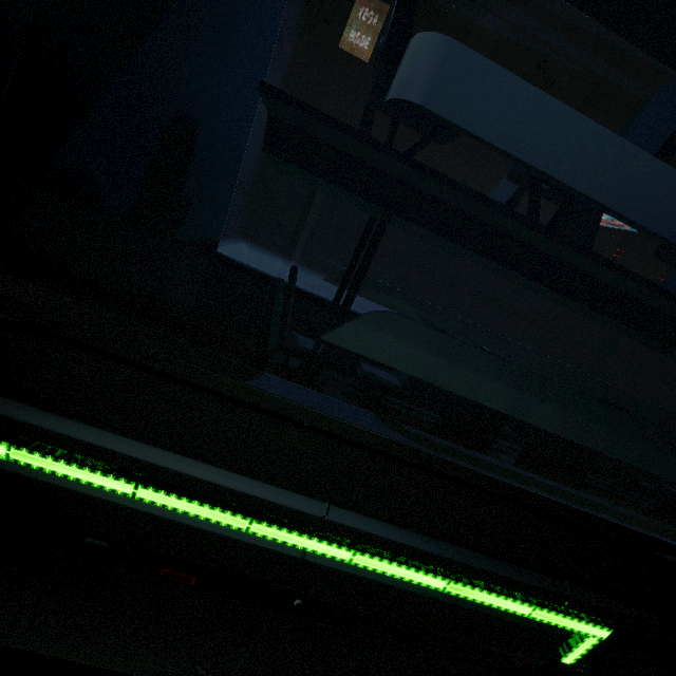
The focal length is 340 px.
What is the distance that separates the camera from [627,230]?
13250mm

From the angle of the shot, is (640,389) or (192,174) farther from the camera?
(640,389)

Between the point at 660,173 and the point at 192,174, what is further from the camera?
the point at 192,174

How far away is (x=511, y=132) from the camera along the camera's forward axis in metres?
1.31

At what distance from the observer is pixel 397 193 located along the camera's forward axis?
6.69 ft

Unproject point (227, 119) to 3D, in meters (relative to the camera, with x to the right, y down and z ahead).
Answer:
(-0.87, -1.72, 2.67)

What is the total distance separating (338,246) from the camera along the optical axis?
24766 mm

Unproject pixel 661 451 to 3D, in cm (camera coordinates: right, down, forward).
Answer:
(165, 58, 172)

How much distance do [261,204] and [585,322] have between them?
68.8 ft

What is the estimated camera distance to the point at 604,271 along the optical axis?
195 cm

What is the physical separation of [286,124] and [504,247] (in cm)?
150

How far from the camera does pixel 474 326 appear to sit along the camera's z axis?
3861 millimetres

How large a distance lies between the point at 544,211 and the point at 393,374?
2741 centimetres

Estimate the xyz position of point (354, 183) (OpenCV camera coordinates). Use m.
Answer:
(0.10, -0.94, 2.05)

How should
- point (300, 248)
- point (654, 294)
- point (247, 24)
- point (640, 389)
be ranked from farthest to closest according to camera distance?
point (640, 389)
point (300, 248)
point (247, 24)
point (654, 294)

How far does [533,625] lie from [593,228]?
2902 mm

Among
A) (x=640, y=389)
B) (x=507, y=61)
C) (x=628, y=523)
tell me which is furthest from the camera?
(x=507, y=61)

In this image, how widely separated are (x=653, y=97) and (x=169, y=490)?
3.23 metres

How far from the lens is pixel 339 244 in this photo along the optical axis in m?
24.7

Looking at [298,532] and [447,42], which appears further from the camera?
[298,532]

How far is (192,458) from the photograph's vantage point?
1.41 meters

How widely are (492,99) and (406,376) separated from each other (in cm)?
248

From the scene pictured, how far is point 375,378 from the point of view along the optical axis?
127 inches
